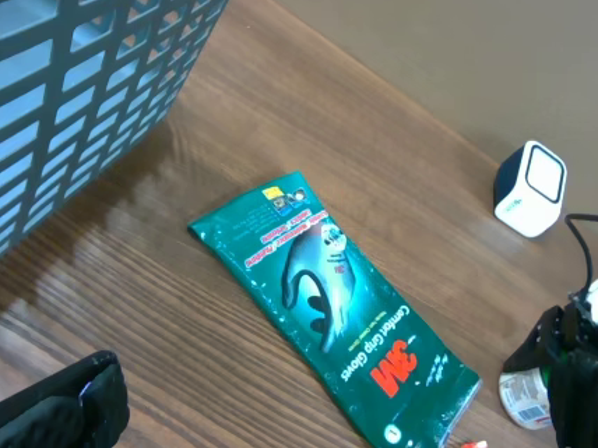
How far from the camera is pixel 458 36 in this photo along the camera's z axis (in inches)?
25.70

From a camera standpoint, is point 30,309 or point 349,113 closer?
point 30,309

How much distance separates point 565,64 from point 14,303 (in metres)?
0.72

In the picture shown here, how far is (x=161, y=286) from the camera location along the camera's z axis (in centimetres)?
37.3

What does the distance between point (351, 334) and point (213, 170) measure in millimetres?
209

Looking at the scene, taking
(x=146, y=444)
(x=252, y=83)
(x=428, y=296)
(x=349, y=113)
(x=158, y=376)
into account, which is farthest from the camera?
(x=349, y=113)

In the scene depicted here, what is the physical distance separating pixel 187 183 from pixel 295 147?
5.93 inches

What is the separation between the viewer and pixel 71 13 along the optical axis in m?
0.19

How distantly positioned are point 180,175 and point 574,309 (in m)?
0.41

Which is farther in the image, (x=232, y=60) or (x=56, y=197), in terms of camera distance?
(x=232, y=60)

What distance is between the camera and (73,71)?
0.739 feet

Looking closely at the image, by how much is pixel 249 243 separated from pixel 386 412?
0.619 ft

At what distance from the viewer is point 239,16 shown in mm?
639

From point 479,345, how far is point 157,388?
345mm

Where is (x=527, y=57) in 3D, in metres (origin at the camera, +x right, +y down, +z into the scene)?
(0.341, -0.249, 0.639)

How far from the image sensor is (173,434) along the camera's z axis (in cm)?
31.8

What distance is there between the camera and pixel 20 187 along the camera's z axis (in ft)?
0.89

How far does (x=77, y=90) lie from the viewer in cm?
24.3

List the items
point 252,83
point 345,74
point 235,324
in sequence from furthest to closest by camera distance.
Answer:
point 345,74
point 252,83
point 235,324

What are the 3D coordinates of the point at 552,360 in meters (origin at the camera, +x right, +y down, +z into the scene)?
(0.237, 0.129, 0.403)

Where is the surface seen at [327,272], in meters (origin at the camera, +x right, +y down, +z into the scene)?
(0.028, 0.046, 0.431)

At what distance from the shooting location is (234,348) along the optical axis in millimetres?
371

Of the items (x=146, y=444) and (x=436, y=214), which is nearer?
(x=146, y=444)
